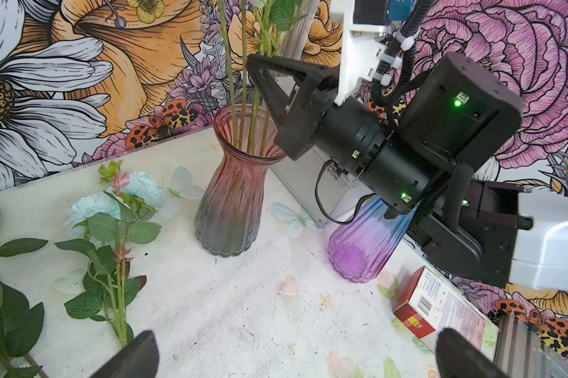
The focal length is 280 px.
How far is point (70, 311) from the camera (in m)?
0.348
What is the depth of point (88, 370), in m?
0.321
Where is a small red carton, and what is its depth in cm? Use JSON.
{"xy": [435, 305], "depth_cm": 49.8}
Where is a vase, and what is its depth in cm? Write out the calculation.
Position in the image: (232, 187)
Opposite edges: (227, 256), (256, 100)
Span in the image = √((256 − 227)² + (256 − 100)²) = 159 px
Physical span ≈ 23.2 cm
Depth = focal length × physical span / span in the image = 280 × 23.2 / 159 = 40.9 cm
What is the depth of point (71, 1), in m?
0.349
